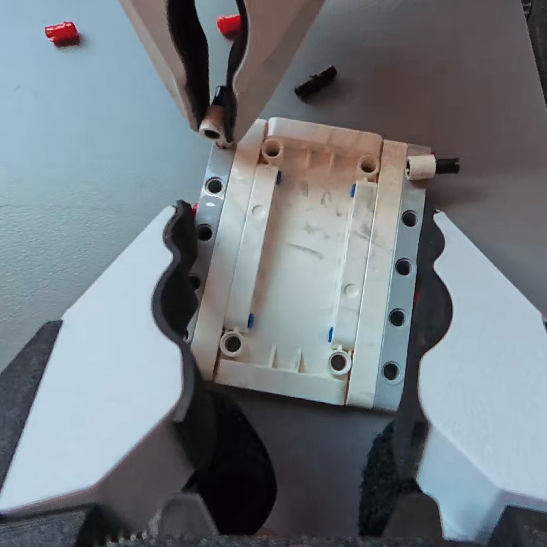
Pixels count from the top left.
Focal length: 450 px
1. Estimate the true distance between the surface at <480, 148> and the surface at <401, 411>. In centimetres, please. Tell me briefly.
roughly 9.5 cm
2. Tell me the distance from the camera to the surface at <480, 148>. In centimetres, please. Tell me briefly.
Close to 15.2 cm.
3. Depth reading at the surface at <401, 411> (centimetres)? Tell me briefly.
Approximately 12.3 cm.
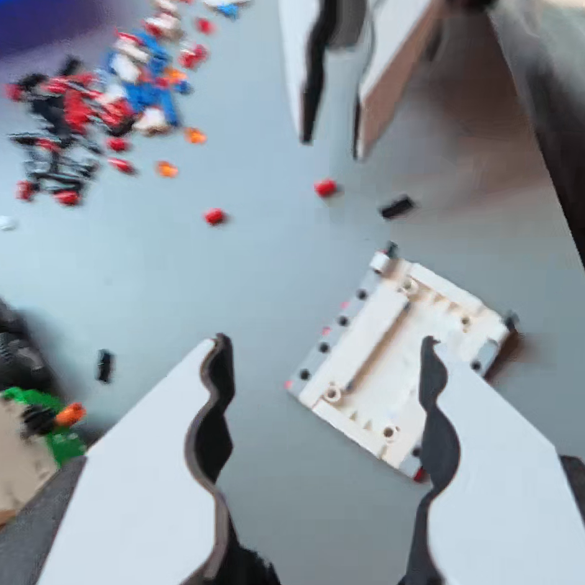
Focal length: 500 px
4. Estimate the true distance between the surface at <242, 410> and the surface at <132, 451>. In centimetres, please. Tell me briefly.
roughly 15.3 cm
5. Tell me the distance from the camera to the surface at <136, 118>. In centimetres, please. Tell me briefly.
Close to 32.3 cm.
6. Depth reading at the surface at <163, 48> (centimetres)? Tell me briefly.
Approximately 34.2 cm.
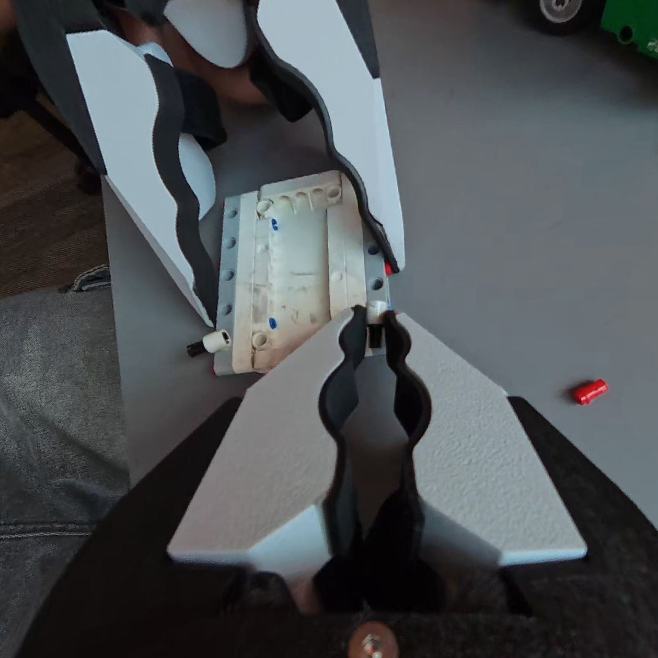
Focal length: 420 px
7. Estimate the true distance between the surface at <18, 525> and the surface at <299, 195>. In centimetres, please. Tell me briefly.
roughly 33.3 cm
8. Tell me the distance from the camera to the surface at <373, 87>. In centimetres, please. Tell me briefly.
Close to 14.4 cm.
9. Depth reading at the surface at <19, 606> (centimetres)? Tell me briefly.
Approximately 31.9 cm.
